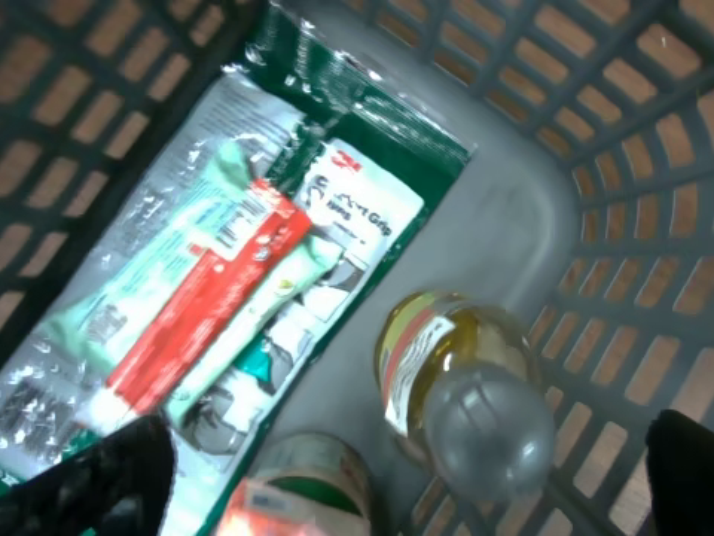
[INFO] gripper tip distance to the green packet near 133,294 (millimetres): 188
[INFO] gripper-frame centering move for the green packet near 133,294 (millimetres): left by 131 / down by 39
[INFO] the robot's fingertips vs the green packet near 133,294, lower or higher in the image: lower
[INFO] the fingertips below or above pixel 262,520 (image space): above
